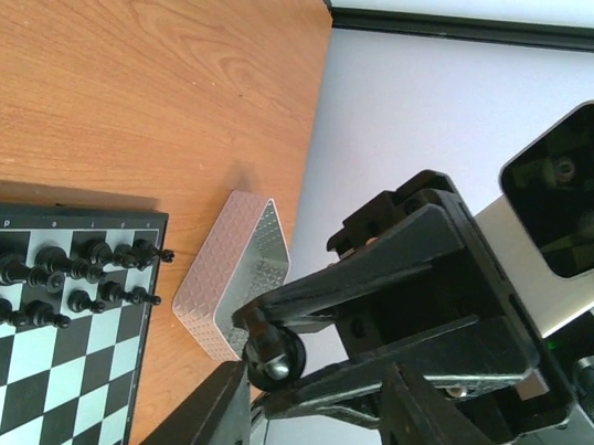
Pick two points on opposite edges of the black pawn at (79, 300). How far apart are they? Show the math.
True size ≈ 2.2 cm
Opposite edges: (67, 300), (102, 302)
Apparent size = √((102 - 67)² + (302 - 300)²) = 35 px
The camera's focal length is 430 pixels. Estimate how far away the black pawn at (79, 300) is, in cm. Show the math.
Distance = focal length × true size / apparent size = 430 × 2.2 / 35 = 27.0 cm
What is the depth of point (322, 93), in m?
0.85
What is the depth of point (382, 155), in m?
0.83
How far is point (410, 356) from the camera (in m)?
0.12
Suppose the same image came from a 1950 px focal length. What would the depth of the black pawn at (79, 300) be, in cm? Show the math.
Distance = focal length × true size / apparent size = 1950 × 2.2 / 35 = 122.6 cm
